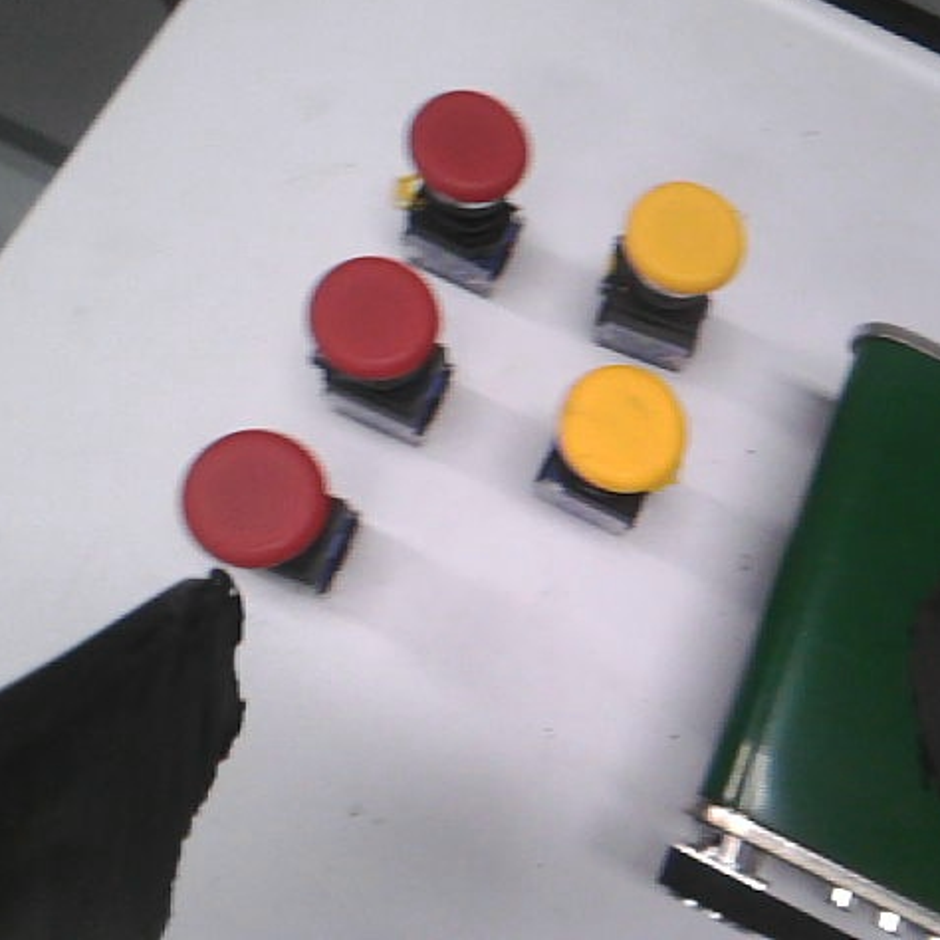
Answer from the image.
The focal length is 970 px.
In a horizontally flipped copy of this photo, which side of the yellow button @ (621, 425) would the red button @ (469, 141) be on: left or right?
right
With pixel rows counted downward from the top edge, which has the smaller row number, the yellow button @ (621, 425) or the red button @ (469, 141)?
the red button
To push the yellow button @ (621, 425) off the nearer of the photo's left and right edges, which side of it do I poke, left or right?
left
